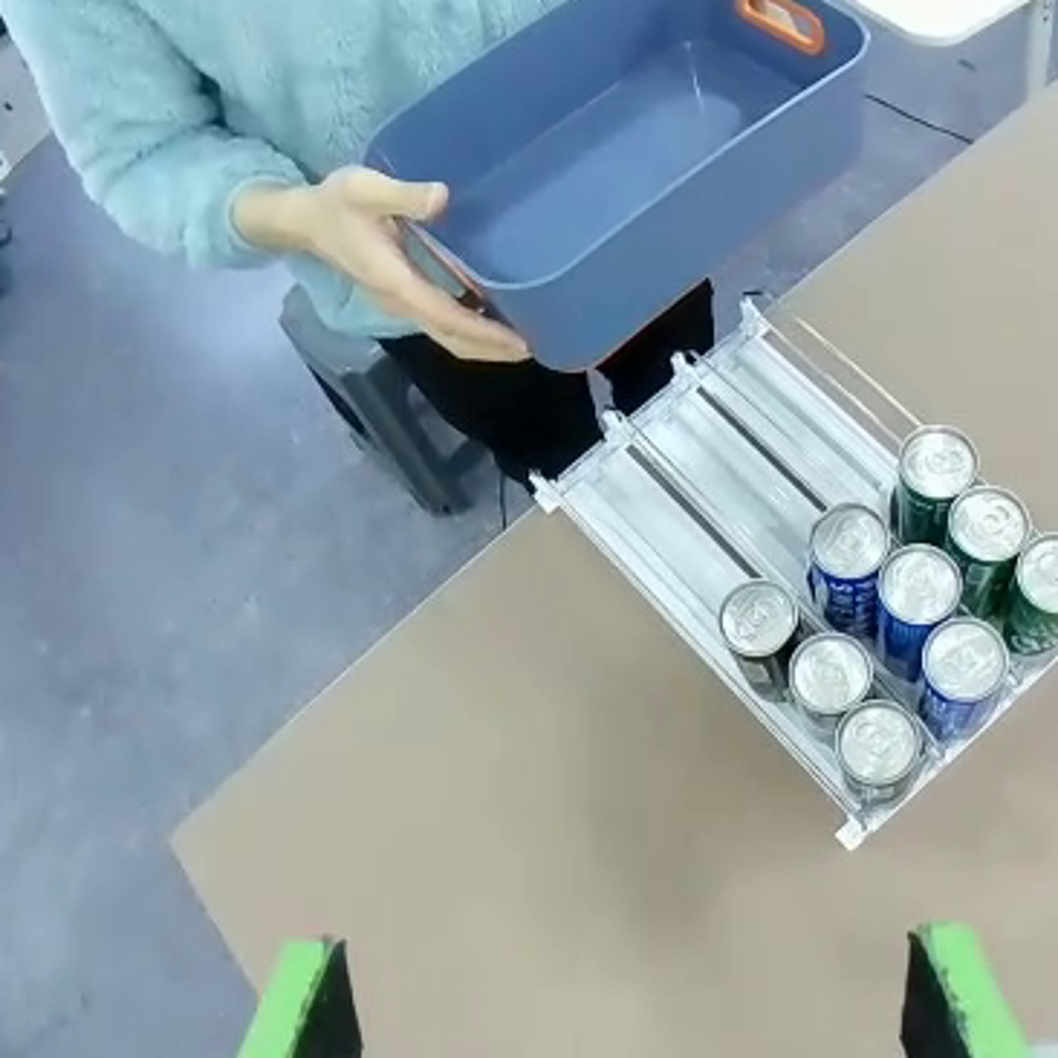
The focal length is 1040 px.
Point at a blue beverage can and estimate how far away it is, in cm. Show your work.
Pixel: (848, 544)
Edge pixels: (809, 563), (877, 574)
Span in pixels = √((877 - 809)² + (574 - 563)²) = 69 px
Real span ≈ 4.3 cm
Distance from the camera = focal length × real span / span in pixels = 1040 × 4.3 / 69 = 64.8 cm
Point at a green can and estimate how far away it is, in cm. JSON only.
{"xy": [1053, 576], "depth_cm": 60.1}
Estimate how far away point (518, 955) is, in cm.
74.4
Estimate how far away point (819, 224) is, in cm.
194.0
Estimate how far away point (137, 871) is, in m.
1.79
